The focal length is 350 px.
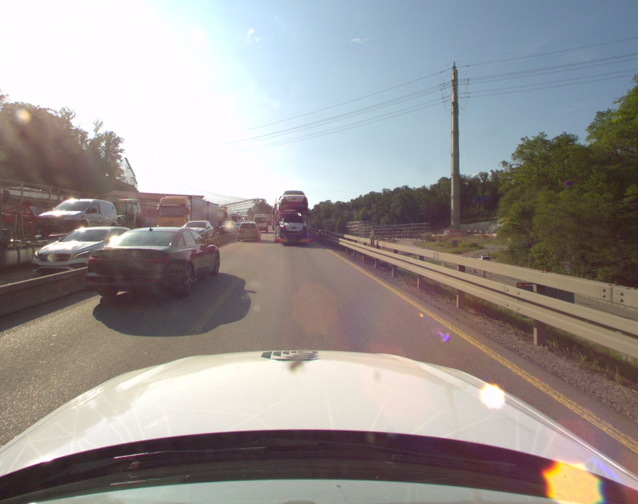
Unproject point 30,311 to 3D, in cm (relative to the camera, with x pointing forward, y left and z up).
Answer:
(567, 502, -103)

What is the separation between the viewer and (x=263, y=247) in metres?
21.3

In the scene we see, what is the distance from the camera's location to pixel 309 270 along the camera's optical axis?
1114cm

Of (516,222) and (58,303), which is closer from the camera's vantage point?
(58,303)

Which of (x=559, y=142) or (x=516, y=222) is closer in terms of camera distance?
(x=516, y=222)

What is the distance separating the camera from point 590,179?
57515 mm

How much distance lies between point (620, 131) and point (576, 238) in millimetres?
27050

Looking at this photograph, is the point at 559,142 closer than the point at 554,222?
No

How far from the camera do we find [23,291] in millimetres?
5818

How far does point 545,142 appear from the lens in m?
65.6

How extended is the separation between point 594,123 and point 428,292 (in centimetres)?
7677

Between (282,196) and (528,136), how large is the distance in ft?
216

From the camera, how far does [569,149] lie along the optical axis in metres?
63.5

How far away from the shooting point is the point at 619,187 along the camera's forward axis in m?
50.6

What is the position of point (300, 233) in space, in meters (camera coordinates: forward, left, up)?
(22.72, 1.37, 1.25)

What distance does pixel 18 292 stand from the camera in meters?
5.70

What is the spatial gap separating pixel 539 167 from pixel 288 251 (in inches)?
2274

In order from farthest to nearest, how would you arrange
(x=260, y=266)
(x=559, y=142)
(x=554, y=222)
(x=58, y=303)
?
1. (x=559, y=142)
2. (x=554, y=222)
3. (x=260, y=266)
4. (x=58, y=303)

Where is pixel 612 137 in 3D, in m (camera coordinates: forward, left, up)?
(57.74, -45.20, 17.92)

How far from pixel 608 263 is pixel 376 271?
40.6m

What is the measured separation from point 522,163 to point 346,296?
79.7m

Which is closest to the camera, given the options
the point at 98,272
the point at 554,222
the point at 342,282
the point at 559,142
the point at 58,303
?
the point at 98,272

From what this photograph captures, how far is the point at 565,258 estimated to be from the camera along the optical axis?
4769cm
